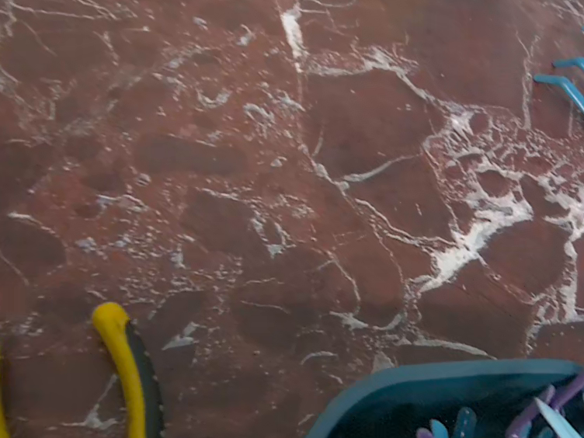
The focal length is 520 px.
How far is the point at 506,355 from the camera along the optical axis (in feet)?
0.879

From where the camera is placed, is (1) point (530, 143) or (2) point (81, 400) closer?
(2) point (81, 400)

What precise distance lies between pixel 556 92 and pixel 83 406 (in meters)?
0.378

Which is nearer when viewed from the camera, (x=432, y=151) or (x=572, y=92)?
(x=432, y=151)

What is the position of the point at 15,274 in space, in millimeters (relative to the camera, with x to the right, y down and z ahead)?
(-108, 23, 228)

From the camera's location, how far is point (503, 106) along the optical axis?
1.206 ft

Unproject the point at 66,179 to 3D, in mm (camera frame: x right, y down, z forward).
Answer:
(-97, -15, 254)

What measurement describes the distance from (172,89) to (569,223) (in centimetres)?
25.8

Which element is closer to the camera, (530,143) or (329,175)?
(329,175)

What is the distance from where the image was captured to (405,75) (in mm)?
352

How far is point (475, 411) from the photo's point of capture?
0.202 m

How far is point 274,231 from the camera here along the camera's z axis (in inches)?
10.55

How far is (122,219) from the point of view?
0.251 meters

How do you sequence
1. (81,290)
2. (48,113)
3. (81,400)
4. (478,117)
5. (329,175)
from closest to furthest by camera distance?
1. (81,400)
2. (81,290)
3. (48,113)
4. (329,175)
5. (478,117)

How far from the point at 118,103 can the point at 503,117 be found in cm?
24.8

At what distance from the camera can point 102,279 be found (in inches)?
9.26

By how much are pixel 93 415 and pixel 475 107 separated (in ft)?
0.955

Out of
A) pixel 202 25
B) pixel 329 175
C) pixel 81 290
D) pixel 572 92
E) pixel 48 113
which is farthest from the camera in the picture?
pixel 572 92

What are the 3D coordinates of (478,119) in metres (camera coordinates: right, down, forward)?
(0.131, -0.064, 0.353)

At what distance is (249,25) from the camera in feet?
1.094

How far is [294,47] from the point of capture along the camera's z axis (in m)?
0.334

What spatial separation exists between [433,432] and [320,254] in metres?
0.113

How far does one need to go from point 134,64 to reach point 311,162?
0.101 meters
